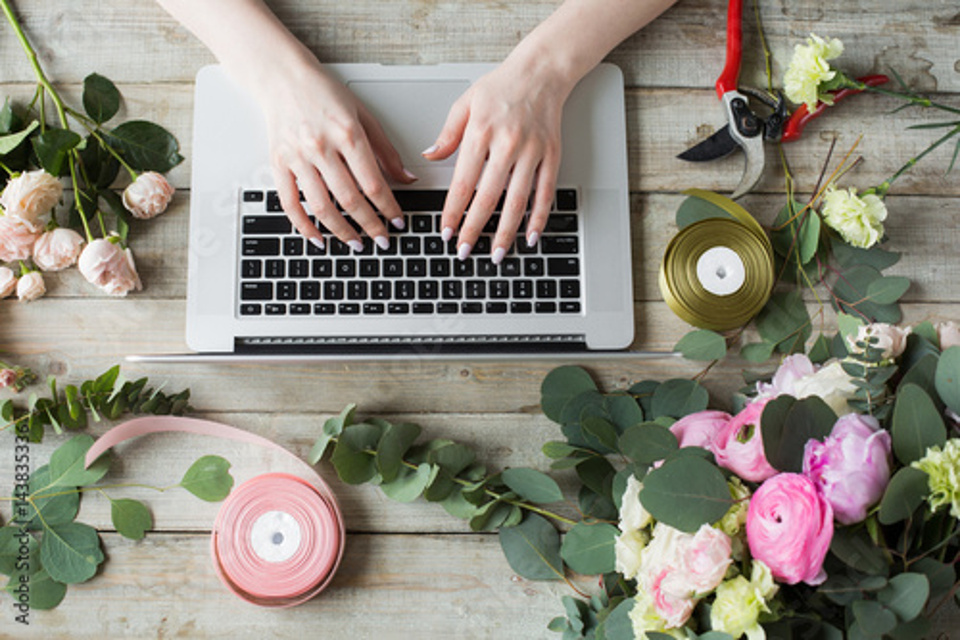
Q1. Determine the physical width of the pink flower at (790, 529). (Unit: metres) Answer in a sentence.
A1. For the pink flower at (790, 529), the width is 0.063 metres.

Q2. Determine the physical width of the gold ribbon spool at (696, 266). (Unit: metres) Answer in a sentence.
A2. For the gold ribbon spool at (696, 266), the width is 0.087 metres.

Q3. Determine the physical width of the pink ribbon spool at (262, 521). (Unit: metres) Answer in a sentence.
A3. For the pink ribbon spool at (262, 521), the width is 0.103 metres.

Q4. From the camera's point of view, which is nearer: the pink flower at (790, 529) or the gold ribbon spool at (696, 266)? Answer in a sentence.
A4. Looking at the pink flower at (790, 529) and the gold ribbon spool at (696, 266), the camera sits closer to the pink flower.

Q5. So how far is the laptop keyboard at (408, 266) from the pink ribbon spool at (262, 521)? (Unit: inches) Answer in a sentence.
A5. The actual distance between the laptop keyboard at (408, 266) and the pink ribbon spool at (262, 521) is close to 8.7 inches.

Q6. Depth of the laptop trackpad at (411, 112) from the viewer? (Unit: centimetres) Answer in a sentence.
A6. The laptop trackpad at (411, 112) appears at a camera distance of 79.3 centimetres.

